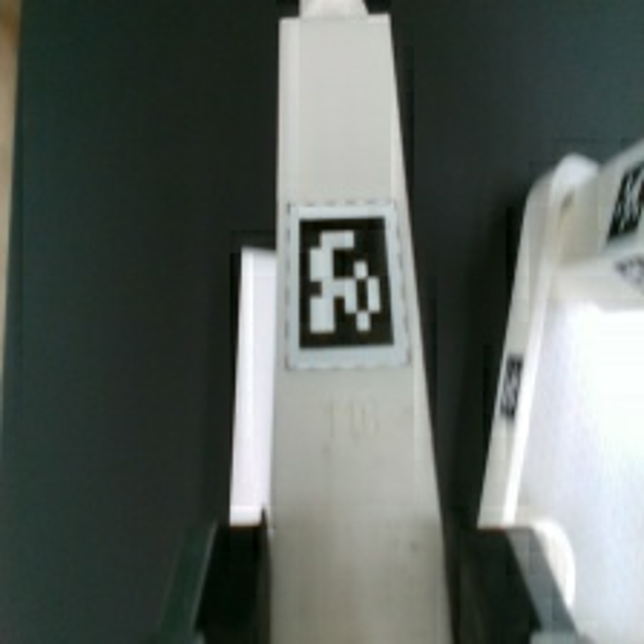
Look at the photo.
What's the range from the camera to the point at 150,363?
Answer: 11 in.
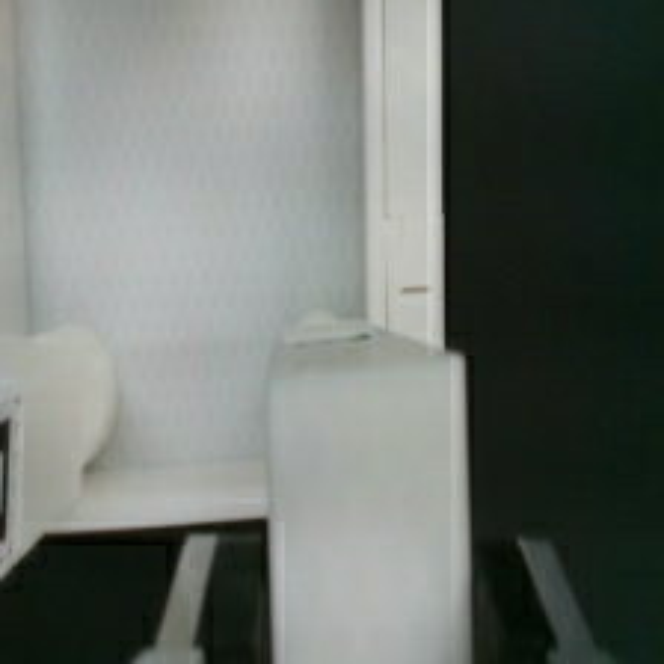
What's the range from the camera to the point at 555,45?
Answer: 8 in.
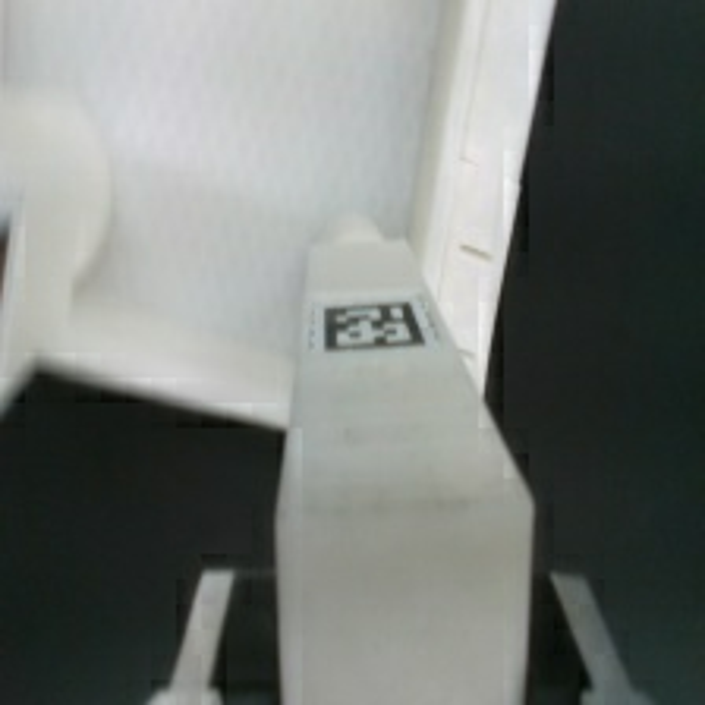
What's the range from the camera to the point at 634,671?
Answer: 10 in.
